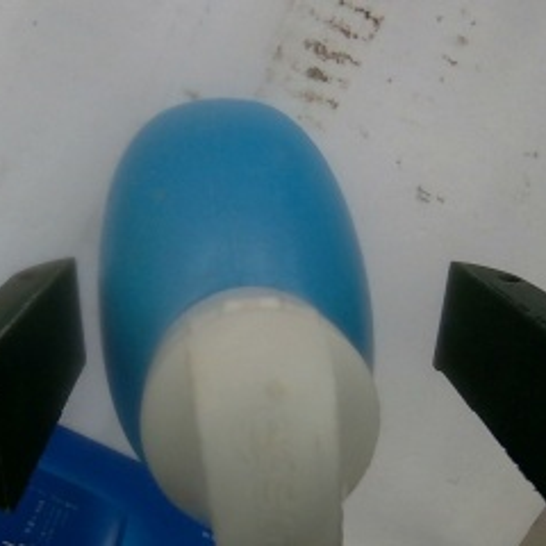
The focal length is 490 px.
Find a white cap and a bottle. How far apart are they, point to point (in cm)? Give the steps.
White cap: pixel (260, 406), depth ≈ 5.9 cm
Bottle: pixel (237, 312), depth ≈ 6.6 cm
Offset in the image plane ≈ 1.1 cm
Depth offset = 6.6 − 5.9 = 0.7 cm
Distance = √(offset in the image plane² + depth offset²) = √(1.1² + 0.7²) = 1.3 cm
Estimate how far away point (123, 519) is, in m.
0.22
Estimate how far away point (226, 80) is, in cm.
23.5
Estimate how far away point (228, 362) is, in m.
0.06
